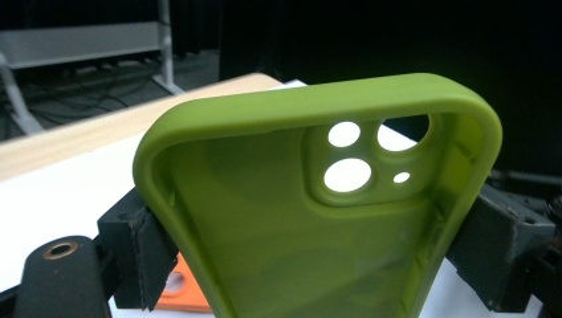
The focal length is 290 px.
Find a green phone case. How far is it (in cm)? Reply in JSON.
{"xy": [318, 219], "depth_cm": 7.9}
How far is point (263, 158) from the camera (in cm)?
6.7
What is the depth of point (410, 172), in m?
0.074
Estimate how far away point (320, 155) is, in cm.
6.9
